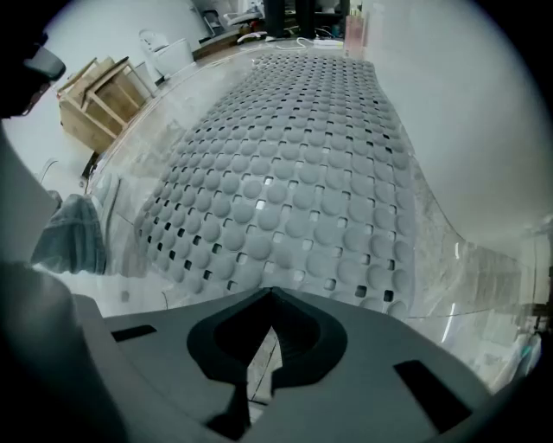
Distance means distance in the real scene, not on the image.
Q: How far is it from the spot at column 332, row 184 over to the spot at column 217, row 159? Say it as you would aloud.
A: Six inches.
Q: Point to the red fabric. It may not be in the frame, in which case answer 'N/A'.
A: N/A
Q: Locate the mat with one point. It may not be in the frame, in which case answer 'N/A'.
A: column 294, row 174
